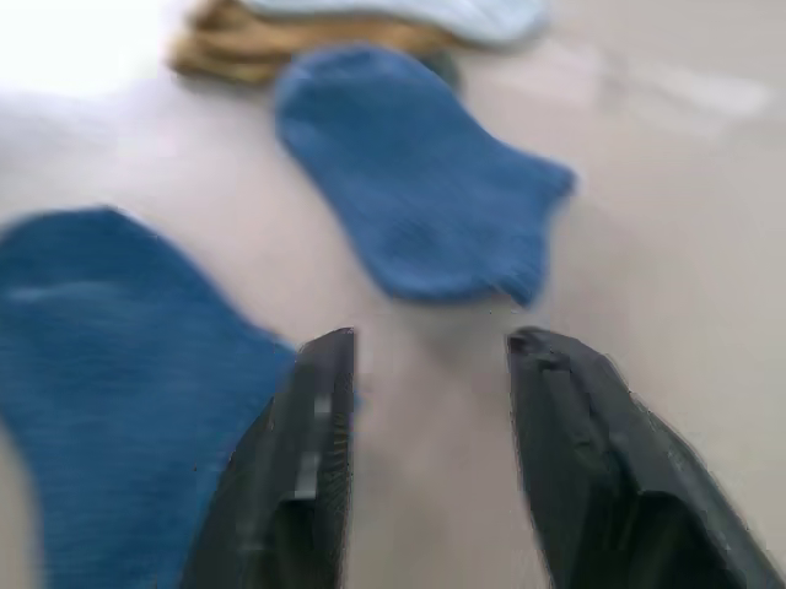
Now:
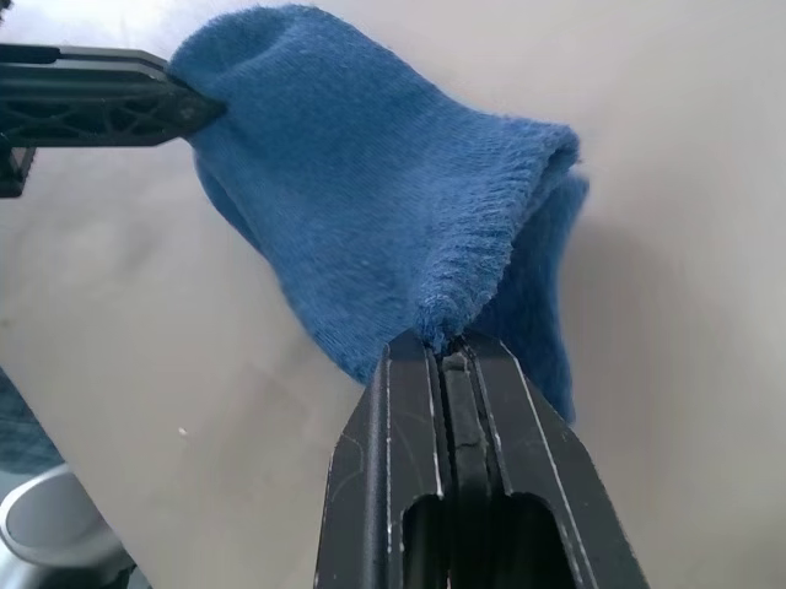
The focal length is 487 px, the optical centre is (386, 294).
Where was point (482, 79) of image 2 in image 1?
[310, 261]
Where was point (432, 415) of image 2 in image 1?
on the gripper
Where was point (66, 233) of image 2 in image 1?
out of view
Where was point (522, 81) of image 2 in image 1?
[347, 271]
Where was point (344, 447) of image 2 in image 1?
on the gripper
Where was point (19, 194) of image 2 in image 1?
out of view
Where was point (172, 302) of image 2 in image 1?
out of view
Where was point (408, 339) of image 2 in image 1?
on the gripper
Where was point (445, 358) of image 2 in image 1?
on the gripper
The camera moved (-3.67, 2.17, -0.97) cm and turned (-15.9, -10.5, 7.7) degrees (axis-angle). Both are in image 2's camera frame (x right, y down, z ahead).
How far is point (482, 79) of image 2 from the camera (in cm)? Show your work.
Match in image 1: (310, 261)
Lens distortion: small
With the camera's turn undone = (310, 261) rotated by (15.9, 10.5, -7.7) degrees = (385, 125)
Shift in x = 385 - 482 = -97 px
Pixels from centre = 385 - 386 = -1 px
Depth = (focal length · move right - pixels from centre · move ahead) / shift = (487 · (-3.67) - (-1) · (-0.97)) / (-97) = (-1787.29 - 0.97) / (-97) = -1788.26 / (-97) = 18.4 cm
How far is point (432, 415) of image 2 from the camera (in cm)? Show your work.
Match in image 1: it moves with the camera, so can't triangulate
Depth ≈ 6.5 cm
